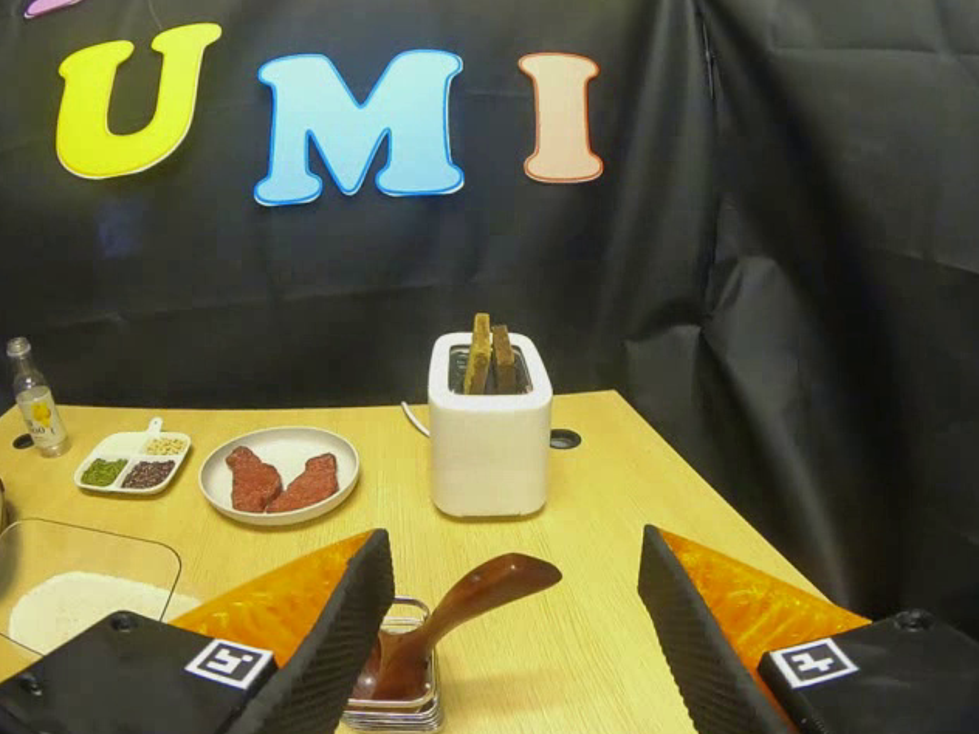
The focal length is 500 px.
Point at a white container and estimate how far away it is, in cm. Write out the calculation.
Pixel: (490, 428)
Edges: (431, 424), (549, 424)
Size in pixels = 549 − 431 = 118 px
Actual size ≈ 11.2 cm
Depth = focal length × actual size / size in pixels = 500 × 11.2 / 118 = 47.5 cm
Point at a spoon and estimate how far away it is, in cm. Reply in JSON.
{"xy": [510, 575], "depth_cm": 19.9}
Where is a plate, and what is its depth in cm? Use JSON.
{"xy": [284, 443], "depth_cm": 59.9}
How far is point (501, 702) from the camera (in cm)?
26.0
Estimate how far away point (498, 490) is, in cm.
48.5
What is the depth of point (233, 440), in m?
0.56
